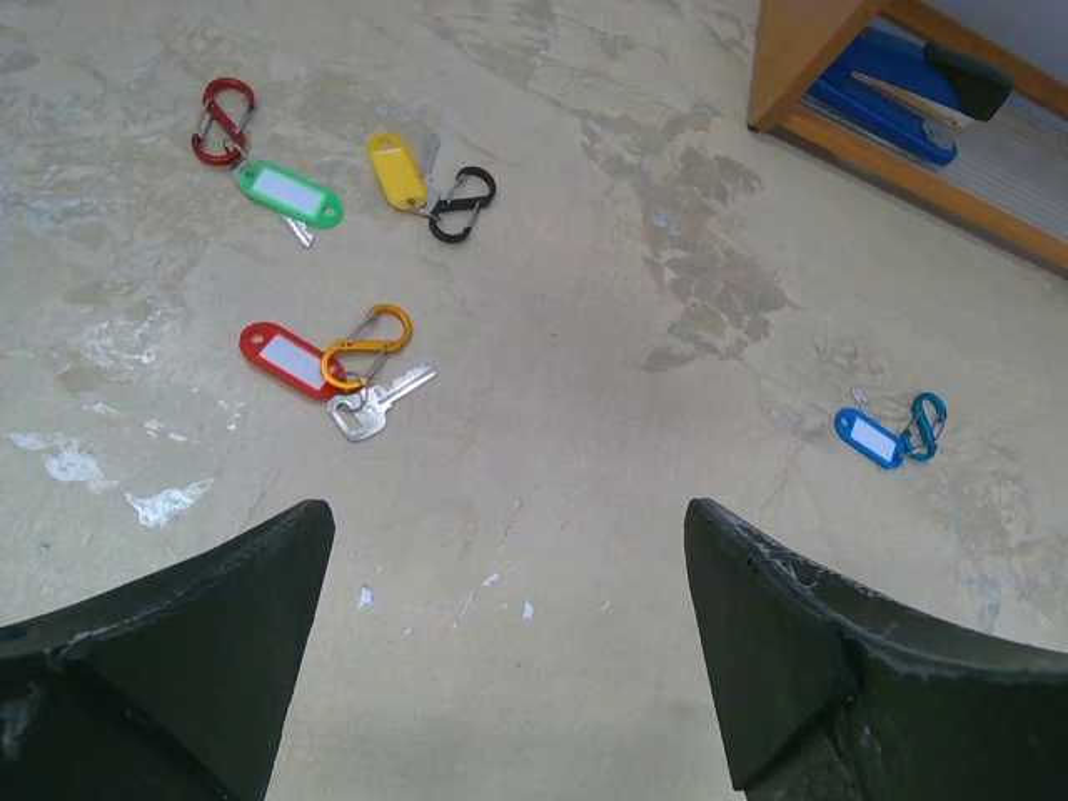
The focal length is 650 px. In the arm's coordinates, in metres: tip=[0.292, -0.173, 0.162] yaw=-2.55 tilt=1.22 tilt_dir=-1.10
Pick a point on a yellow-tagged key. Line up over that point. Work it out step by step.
Yellow-tagged key: pixel (401, 167)
Going straight down, the gripper lands at: (411, 582)
Gap right in the picture ~ -0.021 m
Gap up in the picture ~ 0.206 m
Picture right, in the arm's axes = (cos(yaw), sin(yaw)) = (cos(-2.55), sin(-2.55)) = (-0.830, -0.558)
Picture up, in the arm's axes = (-sin(yaw), cos(yaw)) = (0.558, -0.830)
Move = gap right * picture right + gap up * picture up = -0.021 * (-0.830, -0.558) + 0.206 * (0.558, -0.830) = (0.132, -0.159) m
Target = tip + move = (0.292, -0.173) + (0.132, -0.159) = (0.424, -0.332) m
Length of the move = sqrt(0.132**2 + (-0.159)**2) = 0.207 m
Lined up to begin with (within 0.02 m)? 0.207 >= 0.02, so no
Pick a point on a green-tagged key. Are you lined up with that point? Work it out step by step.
Green-tagged key: pixel (287, 192)
Going straight down, the gripper lands at: (411, 582)
Gap right in the picture ~ -0.073 m
Gap up in the picture ~ 0.179 m
Picture right, in the arm's axes = (cos(yaw), sin(yaw)) = (cos(-2.55), sin(-2.55)) = (-0.830, -0.558)
Picture up, in the arm's axes = (-sin(yaw), cos(yaw)) = (0.558, -0.830)
Move = gap right * picture right + gap up * picture up = -0.073 * (-0.830, -0.558) + 0.179 * (0.558, -0.830) = (0.160, -0.108) m
Target = tip + move = (0.292, -0.173) + (0.160, -0.108) = (0.452, -0.281) m
Length of the move = sqrt(0.160**2 + (-0.108)**2) = 0.193 m
Lined up (within 0.02 m)? 0.193 >= 0.02, so no
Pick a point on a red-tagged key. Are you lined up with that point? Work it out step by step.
Red-tagged key: pixel (287, 359)
Going straight down, the gripper lands at: (411, 582)
Gap right in the picture ~ -0.062 m
Gap up in the picture ~ 0.092 m
Picture right, in the arm's axes = (cos(yaw), sin(yaw)) = (cos(-2.55), sin(-2.55)) = (-0.830, -0.558)
Picture up, in the arm's axes = (-sin(yaw), cos(yaw)) = (0.558, -0.830)
Move = gap right * picture right + gap up * picture up = -0.062 * (-0.830, -0.558) + 0.092 * (0.558, -0.830) = (0.103, -0.042) m
Target = tip + move = (0.292, -0.173) + (0.103, -0.042) = (0.395, -0.215) m
Length of the move = sqrt(0.103**2 + (-0.042)**2) = 0.111 m
Lined up (within 0.02 m)? 0.111 >= 0.02, so no
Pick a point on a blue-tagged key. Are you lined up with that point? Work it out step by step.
Blue-tagged key: pixel (871, 438)
Going straight down, the gripper lands at: (411, 582)
Gap right in the picture ~ 0.263 m
Gap up in the picture ~ 0.088 m
Picture right, in the arm's axes = (cos(yaw), sin(yaw)) = (cos(-2.55), sin(-2.55)) = (-0.830, -0.558)
Picture up, in the arm's axes = (-sin(yaw), cos(yaw)) = (0.558, -0.830)
Move = gap right * picture right + gap up * picture up = 0.263 * (-0.830, -0.558) + 0.088 * (0.558, -0.830) = (-0.169, -0.220) m
Target = tip + move = (0.292, -0.173) + (-0.169, -0.220) = (0.123, -0.393) m
Length of the move = sqrt((-0.169)**2 + (-0.220)**2) = 0.277 m
Lined up (within 0.02 m)? 0.277 >= 0.02, so no
